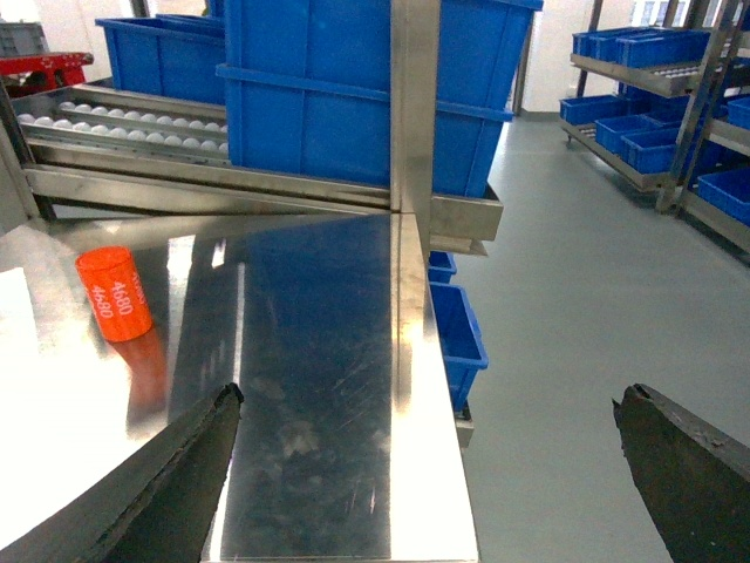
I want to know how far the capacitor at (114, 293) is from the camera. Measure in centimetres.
43.3 centimetres

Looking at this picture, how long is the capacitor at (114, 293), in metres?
0.095 metres

